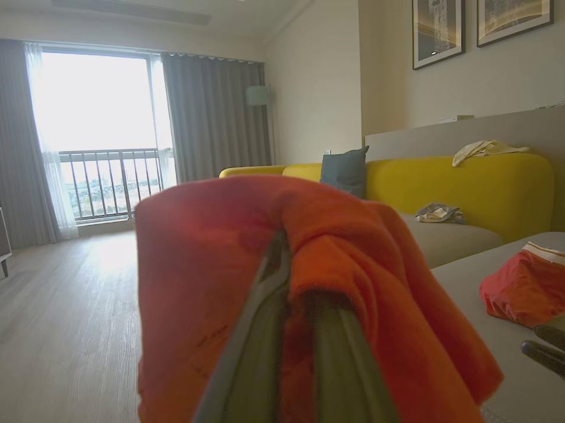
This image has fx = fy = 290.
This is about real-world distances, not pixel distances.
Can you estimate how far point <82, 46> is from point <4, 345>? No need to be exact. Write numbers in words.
Two hundred eighty-three centimetres.

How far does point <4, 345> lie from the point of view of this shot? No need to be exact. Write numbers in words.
One hundred twenty-one centimetres.

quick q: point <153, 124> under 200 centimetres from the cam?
No.

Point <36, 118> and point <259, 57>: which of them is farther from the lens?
Point <259, 57>.

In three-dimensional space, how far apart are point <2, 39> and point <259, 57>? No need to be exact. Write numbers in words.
Two hundred forty-two centimetres.

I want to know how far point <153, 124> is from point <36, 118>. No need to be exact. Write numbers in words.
One hundred two centimetres.

